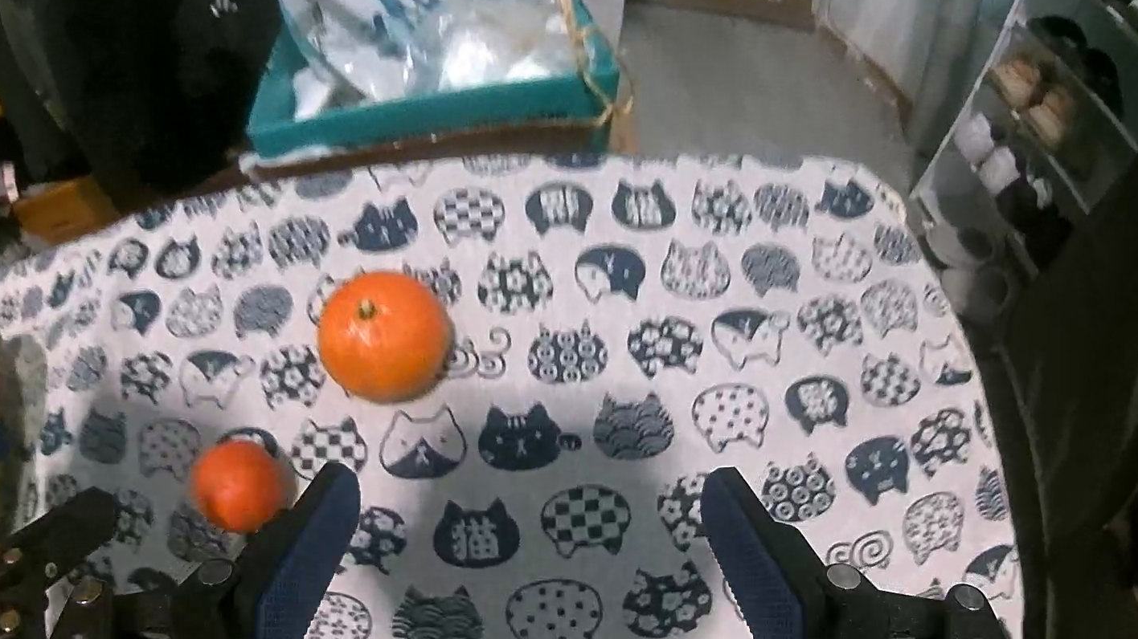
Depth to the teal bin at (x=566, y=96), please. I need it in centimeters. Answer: Approximately 40.7 cm.
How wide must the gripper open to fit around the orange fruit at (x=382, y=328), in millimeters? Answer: Something like 62 mm.
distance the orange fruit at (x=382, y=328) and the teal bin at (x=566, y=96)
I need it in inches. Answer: They're about 12.1 in apart.
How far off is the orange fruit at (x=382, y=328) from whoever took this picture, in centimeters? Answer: It's roughly 20.8 cm from the lens.
